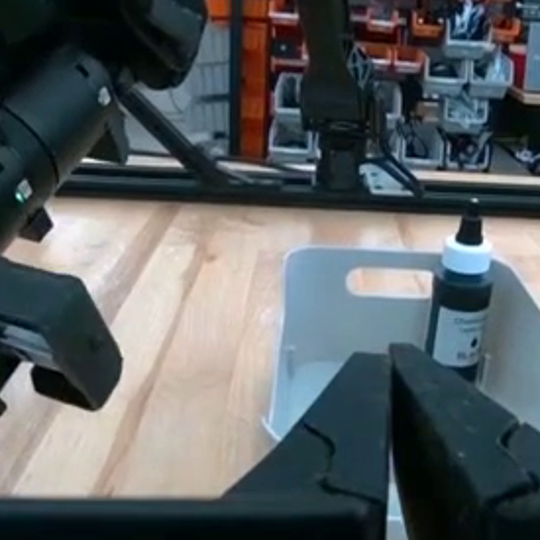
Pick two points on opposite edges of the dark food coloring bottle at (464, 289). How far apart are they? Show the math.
Real span ≈ 3.4 cm
Endpoints: (432, 285), (490, 294)
Apparent span = sqrt((490 - 432)^2 + (294 - 285)^2) = 59 px
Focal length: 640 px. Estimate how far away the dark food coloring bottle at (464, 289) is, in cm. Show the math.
Depth = focal length * real span / apparent span = 640 * 3.4 / 59 = 36.9 cm
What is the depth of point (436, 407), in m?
0.08
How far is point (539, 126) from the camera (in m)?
2.37
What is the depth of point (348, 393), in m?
0.08
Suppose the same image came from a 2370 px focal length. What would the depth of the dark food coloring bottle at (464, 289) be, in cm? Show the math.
Depth = focal length * real span / apparent span = 2370 * 3.4 / 59 = 136.6 cm
